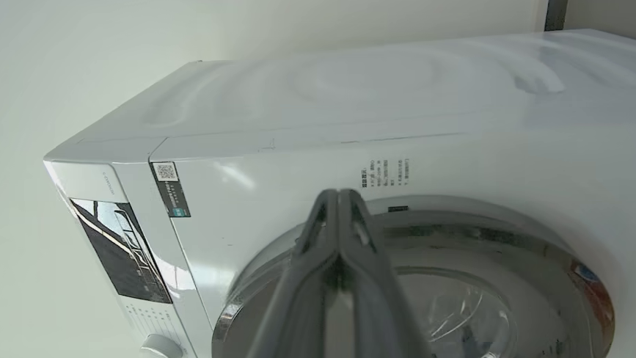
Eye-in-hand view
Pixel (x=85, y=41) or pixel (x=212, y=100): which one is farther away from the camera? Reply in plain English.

Pixel (x=85, y=41) is more distant.

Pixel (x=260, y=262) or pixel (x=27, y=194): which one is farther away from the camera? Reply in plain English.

Pixel (x=27, y=194) is more distant.

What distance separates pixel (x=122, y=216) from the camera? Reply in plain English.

396mm or so.

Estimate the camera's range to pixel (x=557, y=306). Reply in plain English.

That's 369mm.

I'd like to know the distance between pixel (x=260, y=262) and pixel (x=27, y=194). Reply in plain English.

Roughly 1116mm.

